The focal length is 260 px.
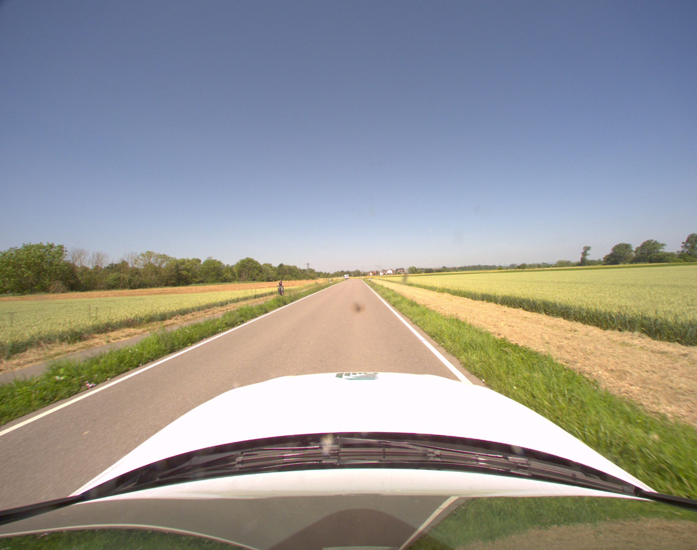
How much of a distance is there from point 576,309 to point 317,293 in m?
18.0

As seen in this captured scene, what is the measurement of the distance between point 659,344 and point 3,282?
112 meters

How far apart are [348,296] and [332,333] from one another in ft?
39.1

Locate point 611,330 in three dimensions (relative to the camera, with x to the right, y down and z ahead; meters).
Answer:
(7.99, 1.75, 8.08)

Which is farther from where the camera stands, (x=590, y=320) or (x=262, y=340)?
(x=590, y=320)

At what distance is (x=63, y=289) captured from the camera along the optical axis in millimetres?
72460

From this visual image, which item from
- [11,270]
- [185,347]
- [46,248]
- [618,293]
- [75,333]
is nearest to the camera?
[185,347]

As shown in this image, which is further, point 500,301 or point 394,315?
point 500,301

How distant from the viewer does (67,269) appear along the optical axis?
74.0 m

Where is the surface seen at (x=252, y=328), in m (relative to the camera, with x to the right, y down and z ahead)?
(-3.17, 1.71, 8.16)

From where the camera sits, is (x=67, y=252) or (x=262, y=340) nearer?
(x=262, y=340)

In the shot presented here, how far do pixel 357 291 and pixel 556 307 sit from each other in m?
15.4

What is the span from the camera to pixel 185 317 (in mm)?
13256

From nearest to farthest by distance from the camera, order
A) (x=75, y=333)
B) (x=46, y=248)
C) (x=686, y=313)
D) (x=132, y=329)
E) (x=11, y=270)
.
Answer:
(x=686, y=313)
(x=75, y=333)
(x=132, y=329)
(x=11, y=270)
(x=46, y=248)

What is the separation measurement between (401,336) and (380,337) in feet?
1.85

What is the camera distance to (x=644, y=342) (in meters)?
6.77

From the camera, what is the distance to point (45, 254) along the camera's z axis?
72.8m

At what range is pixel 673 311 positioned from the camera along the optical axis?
738 cm

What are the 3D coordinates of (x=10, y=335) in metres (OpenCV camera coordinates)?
(-10.12, 1.81, 7.70)

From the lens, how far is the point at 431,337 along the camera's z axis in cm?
627

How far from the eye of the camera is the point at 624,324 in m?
7.92

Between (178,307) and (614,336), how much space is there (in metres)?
18.4

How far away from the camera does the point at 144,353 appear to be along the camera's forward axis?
540 cm
